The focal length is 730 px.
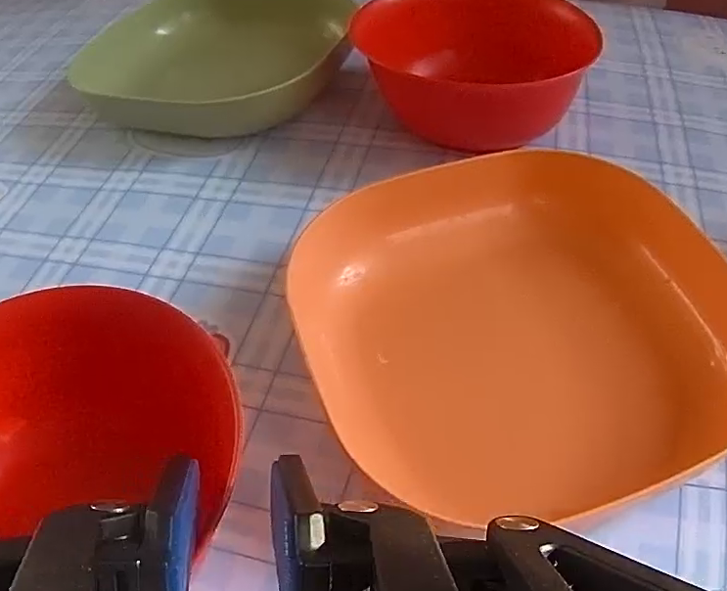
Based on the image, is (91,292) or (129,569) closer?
(129,569)

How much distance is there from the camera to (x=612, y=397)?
0.744 feet

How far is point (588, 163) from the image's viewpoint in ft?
0.883

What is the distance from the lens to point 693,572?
187 mm

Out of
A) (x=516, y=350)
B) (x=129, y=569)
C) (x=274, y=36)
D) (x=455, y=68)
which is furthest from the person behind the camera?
(x=274, y=36)

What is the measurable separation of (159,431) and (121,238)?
0.145m

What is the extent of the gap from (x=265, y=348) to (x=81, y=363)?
0.079 meters

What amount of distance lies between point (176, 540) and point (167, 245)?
0.717ft

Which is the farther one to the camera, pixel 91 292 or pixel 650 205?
pixel 650 205

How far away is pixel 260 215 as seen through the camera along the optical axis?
0.308m

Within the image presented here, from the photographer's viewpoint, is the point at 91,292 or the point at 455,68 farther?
the point at 455,68

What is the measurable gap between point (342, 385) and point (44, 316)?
9.3cm

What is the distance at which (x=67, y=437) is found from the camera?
0.190m

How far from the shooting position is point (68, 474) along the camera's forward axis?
0.186 m

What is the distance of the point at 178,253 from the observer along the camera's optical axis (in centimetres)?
29.4

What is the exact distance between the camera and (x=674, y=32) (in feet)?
1.394

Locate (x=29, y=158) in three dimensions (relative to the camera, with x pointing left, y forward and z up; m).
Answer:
(0.176, 0.356, 0.075)

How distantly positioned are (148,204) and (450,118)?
14.0 centimetres

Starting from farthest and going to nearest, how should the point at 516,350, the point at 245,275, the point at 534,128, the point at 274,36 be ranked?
the point at 274,36 > the point at 534,128 > the point at 245,275 > the point at 516,350

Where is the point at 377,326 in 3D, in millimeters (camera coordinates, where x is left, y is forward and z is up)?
(-5, 250, -10)

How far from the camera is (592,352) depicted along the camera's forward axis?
9.44 inches

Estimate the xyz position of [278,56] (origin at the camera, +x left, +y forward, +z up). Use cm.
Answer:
(4.5, 39.5, 13.5)

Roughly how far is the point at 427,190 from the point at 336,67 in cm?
11.7
